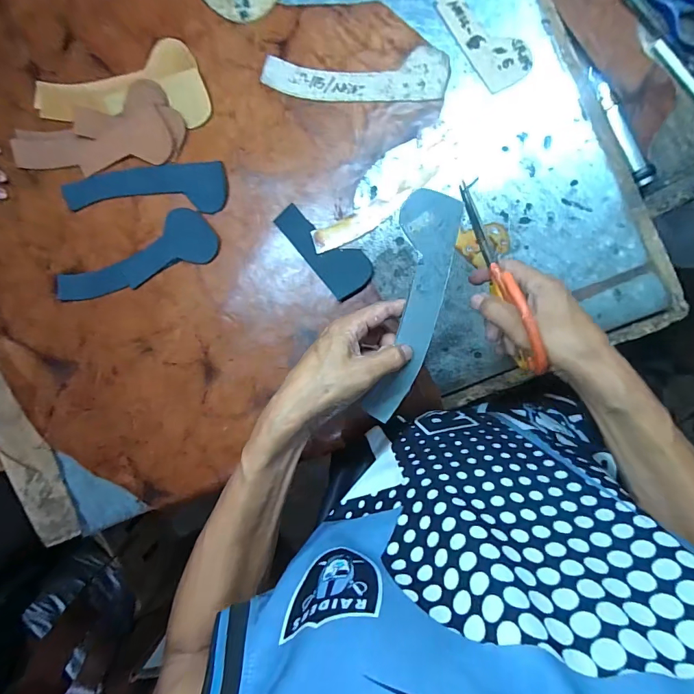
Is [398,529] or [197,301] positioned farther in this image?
[197,301]

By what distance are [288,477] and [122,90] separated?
0.493m

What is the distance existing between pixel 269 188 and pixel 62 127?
0.889ft

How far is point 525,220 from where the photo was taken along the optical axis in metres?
0.449

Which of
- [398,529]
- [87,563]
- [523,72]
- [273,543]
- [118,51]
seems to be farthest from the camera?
[87,563]

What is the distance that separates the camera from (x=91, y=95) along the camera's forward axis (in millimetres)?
486

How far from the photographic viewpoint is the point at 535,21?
433mm

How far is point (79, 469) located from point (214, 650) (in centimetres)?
40.5

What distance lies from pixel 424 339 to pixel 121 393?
39.9 centimetres

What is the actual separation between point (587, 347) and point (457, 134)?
28.3cm

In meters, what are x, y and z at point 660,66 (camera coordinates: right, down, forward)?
(0.342, -0.306, 0.438)

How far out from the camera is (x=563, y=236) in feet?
1.454

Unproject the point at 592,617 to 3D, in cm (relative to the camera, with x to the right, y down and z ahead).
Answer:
(12.0, 13.2, 19.6)

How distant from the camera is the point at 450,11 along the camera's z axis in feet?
1.456

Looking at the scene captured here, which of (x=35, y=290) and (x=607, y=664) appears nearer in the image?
(x=607, y=664)

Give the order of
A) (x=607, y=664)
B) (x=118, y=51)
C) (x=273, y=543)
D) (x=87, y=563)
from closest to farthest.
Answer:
(x=607, y=664)
(x=273, y=543)
(x=118, y=51)
(x=87, y=563)

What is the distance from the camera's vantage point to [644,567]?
8.62 inches

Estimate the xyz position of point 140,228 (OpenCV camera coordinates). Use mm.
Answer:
(-258, -148, 502)

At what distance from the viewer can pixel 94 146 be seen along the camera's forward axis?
0.488m

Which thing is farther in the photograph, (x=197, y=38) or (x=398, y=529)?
(x=197, y=38)

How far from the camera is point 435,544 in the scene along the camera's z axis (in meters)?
0.261

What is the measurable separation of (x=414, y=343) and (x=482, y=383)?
0.502 feet

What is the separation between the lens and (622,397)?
0.306 metres
